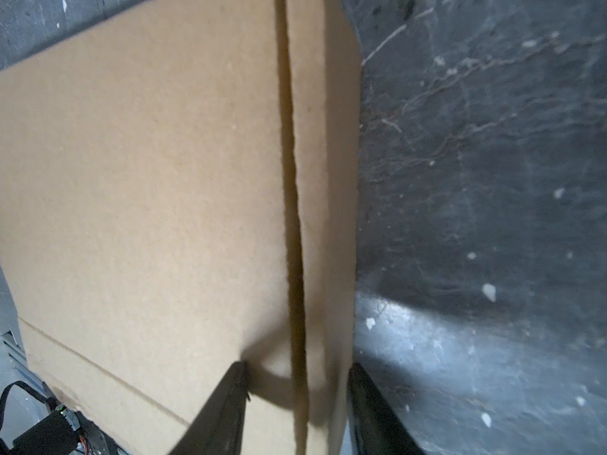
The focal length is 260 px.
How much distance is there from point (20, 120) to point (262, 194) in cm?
14.5

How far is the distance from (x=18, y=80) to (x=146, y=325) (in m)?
0.123

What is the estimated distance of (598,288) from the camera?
85 millimetres

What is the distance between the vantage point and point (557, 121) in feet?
0.261

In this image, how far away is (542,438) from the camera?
104 mm

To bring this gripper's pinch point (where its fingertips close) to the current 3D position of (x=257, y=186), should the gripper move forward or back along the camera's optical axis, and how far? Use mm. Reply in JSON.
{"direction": "back", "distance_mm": 25}

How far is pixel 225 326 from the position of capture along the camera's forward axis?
89 mm

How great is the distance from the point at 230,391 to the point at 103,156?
93mm

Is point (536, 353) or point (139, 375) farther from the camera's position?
point (139, 375)

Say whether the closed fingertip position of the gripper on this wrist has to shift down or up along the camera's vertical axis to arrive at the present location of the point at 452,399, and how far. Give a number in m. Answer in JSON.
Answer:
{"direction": "down", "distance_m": 0.022}

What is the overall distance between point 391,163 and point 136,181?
0.316 feet

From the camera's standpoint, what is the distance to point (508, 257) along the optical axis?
0.094m

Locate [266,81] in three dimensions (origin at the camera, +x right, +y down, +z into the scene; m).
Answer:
(-0.009, -0.033, 0.061)

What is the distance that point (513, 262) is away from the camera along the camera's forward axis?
93 mm

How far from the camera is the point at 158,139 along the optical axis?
0.268 ft

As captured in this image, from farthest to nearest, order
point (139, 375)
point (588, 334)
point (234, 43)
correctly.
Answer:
1. point (139, 375)
2. point (588, 334)
3. point (234, 43)

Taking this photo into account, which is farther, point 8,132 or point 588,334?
point 8,132

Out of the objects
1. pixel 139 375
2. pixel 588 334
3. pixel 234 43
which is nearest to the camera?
pixel 234 43

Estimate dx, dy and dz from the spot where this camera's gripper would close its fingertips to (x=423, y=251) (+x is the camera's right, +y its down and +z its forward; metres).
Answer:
(0.052, -0.041, 0.012)

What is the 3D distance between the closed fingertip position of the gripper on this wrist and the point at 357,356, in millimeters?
51

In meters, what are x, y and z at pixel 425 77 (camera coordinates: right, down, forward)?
(0.043, -0.049, 0.091)

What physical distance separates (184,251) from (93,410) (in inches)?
7.60

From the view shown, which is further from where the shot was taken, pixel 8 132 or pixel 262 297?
pixel 8 132

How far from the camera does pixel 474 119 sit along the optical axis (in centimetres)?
8.8

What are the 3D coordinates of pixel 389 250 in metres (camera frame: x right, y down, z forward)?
(0.037, 0.009, 0.112)

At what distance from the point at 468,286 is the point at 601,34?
7.8 centimetres

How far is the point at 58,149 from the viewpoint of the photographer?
0.364 ft
